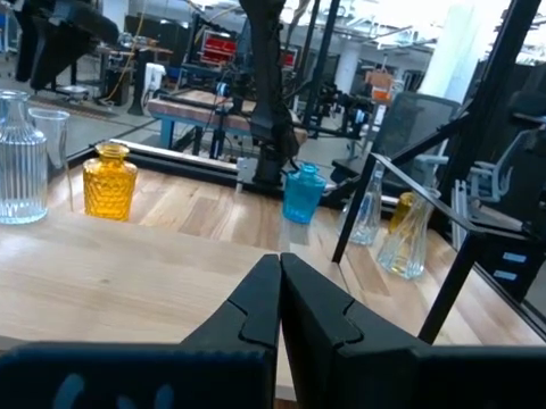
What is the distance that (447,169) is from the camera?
30.33 inches

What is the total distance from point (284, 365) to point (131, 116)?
14.563 feet

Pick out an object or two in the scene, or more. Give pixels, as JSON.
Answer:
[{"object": "red screen", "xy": [222, 48]}]

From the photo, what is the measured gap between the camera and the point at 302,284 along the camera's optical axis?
0.271 feet

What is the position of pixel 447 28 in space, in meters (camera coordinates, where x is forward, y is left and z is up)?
(3.588, -1.647, 1.665)

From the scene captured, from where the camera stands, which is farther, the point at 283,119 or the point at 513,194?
the point at 513,194

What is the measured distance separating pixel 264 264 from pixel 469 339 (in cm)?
43.3

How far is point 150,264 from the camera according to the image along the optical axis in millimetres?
351

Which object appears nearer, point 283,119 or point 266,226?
point 266,226

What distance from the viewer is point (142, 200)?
60.3 centimetres

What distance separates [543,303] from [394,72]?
2.432 meters

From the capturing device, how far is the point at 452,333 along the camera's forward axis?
1.438ft

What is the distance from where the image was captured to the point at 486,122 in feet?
2.328

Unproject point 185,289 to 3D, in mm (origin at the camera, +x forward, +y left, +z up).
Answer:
(327, 79, -77)

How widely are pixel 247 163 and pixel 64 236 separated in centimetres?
50.4

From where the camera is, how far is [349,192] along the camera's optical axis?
78.3 cm

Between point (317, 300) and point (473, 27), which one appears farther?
point (473, 27)

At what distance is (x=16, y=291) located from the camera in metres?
0.271
